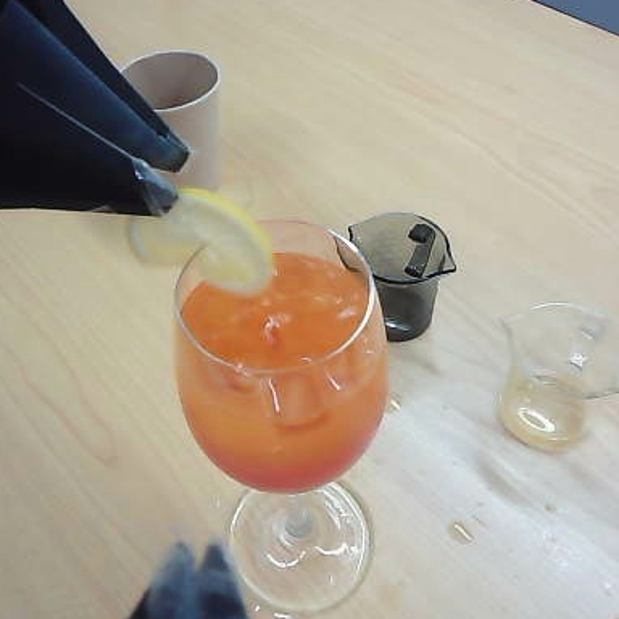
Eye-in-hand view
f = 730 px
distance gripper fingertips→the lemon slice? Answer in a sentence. I'd put it at 15.2 cm.
